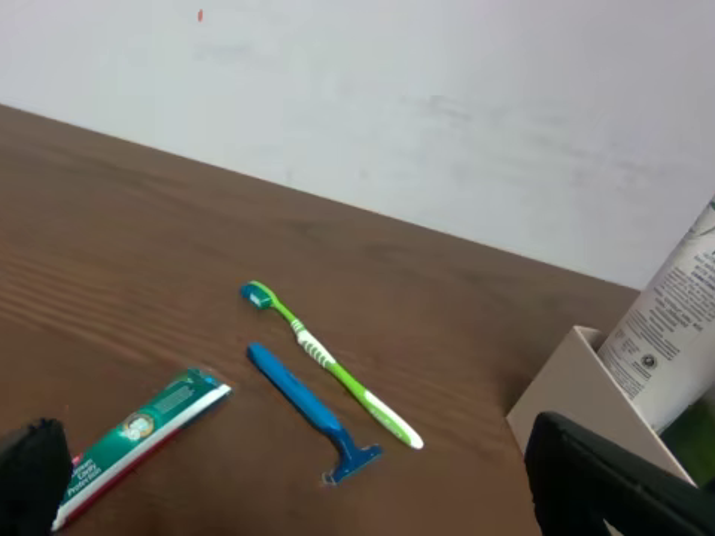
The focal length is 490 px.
What is the Euclidean distance from the gripper fingertips to the teal toothpaste tube near (195, 392)? A rough figure will do. Spell it out. Twenty-one centimetres
How far is the white Pantene tube near (688, 328) from the end effector fingertips? A rough figure will do. Spell it out. Twenty-six centimetres
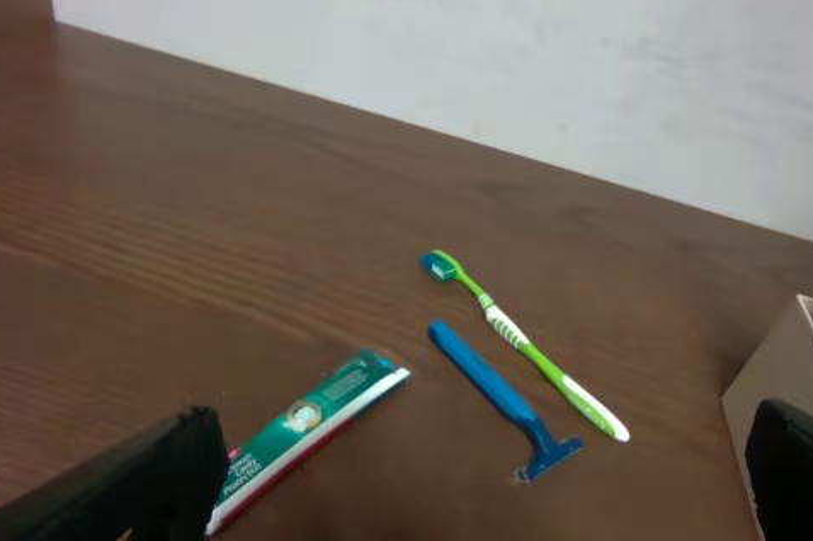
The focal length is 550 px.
What is the Euclidean distance from the gripper fingertips to the teal toothpaste tube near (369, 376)? A rough figure will do. Spell it out. Twenty-one centimetres
How far is the long blue handle from the end effector fingertips? A rough figure will do. Spell it out. Twenty-four centimetres
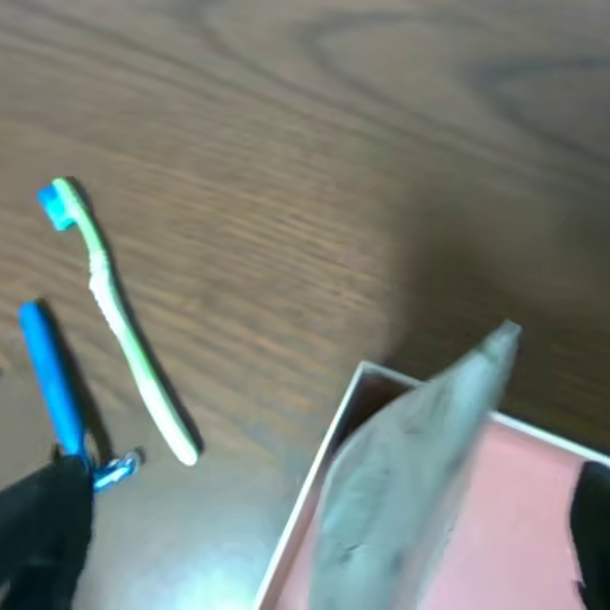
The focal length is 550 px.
What is the Euclidean distance from the gripper fingertips to the long blue handle near (39, 332)? A rough figure will do. Spell it out. Twenty-six centimetres
